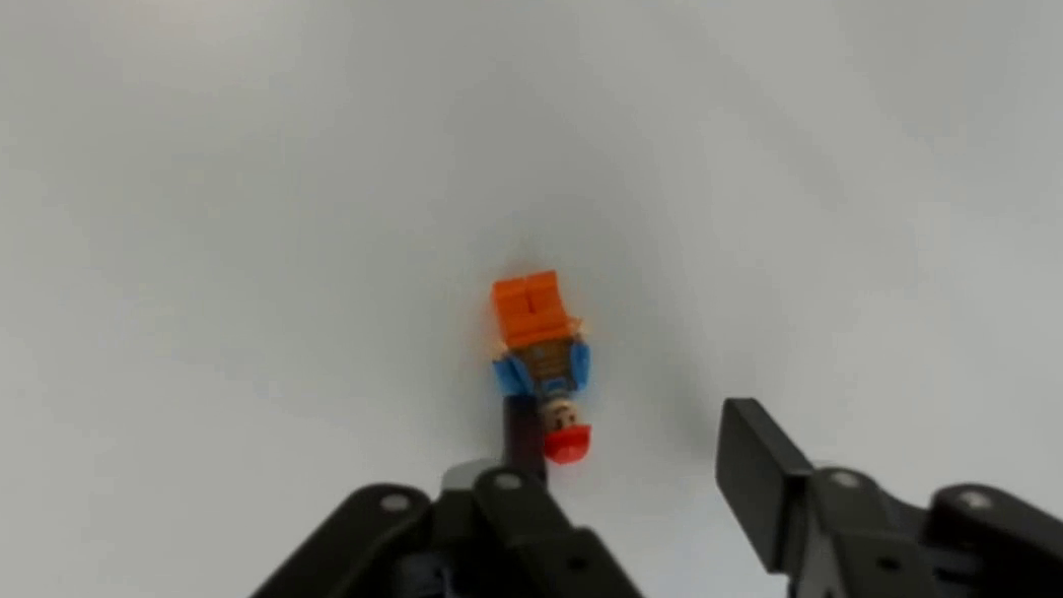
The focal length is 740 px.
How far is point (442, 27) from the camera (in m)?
0.19
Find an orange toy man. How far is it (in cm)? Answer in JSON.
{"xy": [543, 359], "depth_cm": 17.0}
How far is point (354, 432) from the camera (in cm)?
17.3
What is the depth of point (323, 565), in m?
0.10
